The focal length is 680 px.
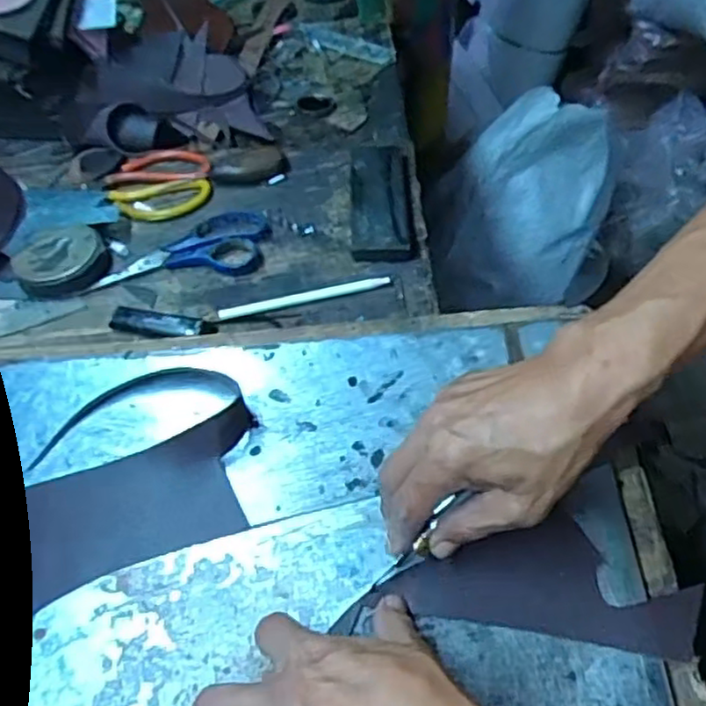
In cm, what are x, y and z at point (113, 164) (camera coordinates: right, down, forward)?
(-23.5, -18.5, 66.9)

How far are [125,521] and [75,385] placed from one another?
0.404 feet

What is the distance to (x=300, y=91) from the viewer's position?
78.6 cm

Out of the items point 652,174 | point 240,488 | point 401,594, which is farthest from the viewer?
point 652,174

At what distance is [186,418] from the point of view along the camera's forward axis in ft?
1.557

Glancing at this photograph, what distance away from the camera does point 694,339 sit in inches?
12.87

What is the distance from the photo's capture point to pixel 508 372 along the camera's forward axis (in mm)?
358

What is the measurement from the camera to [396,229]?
60.8 cm

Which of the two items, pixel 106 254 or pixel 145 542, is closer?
pixel 145 542

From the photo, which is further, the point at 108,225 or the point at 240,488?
the point at 108,225

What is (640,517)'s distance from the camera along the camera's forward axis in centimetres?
41.3

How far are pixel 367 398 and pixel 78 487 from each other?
0.202 m

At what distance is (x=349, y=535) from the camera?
1.370 feet

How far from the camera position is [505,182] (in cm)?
114.3

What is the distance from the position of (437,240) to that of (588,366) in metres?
0.859

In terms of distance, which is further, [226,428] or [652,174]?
[652,174]

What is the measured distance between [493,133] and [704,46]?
0.851 meters

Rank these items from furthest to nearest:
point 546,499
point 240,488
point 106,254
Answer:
point 106,254 > point 240,488 > point 546,499

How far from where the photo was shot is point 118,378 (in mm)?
502

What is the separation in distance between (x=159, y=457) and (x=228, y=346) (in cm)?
10.0

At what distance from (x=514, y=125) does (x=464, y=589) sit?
0.860 metres

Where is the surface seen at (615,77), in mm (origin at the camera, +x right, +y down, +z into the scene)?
(639, -669, 1656)

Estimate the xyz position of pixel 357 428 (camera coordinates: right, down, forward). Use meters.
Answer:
(0.003, 0.051, 0.461)
